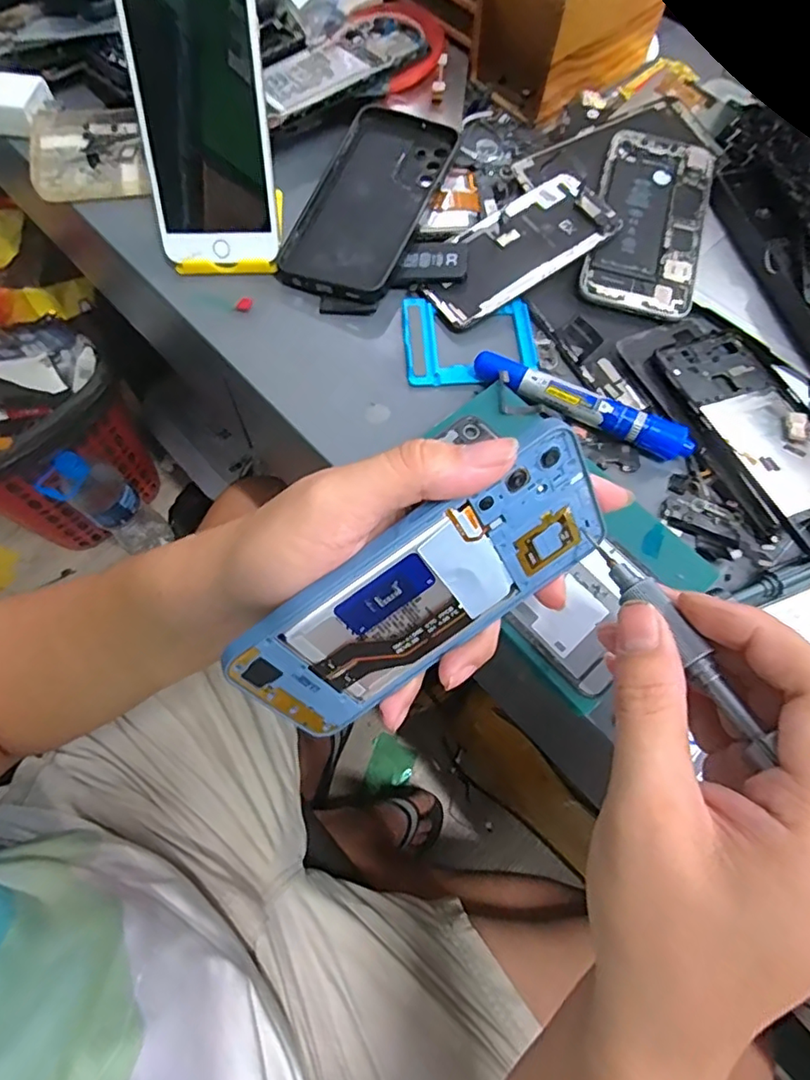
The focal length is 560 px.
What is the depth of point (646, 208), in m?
0.387
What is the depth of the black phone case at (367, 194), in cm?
39.6
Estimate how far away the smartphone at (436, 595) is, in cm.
23.0
